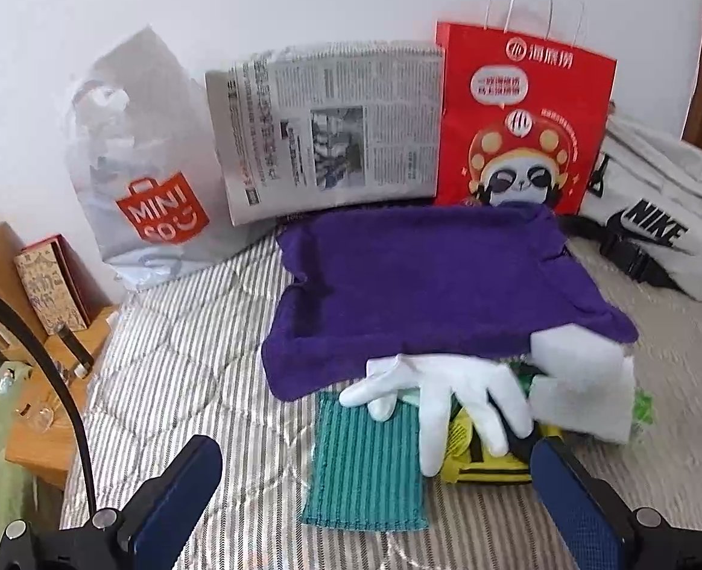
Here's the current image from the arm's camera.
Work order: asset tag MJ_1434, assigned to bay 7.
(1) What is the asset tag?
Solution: MJ_1434
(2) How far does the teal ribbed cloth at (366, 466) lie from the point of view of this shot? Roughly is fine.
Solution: 25 cm.
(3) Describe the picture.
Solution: A gripper faces a striped quilted surface holding a glove, cloths and other small items, with bags and a newspaper propped against the wall behind.
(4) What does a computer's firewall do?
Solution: It monitors network traffic and blocks connections that break its rules.
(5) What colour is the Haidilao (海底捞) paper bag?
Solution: Mostly red
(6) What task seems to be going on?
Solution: Picking up or sorting household items
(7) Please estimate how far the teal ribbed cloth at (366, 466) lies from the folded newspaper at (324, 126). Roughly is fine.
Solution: 36 cm.
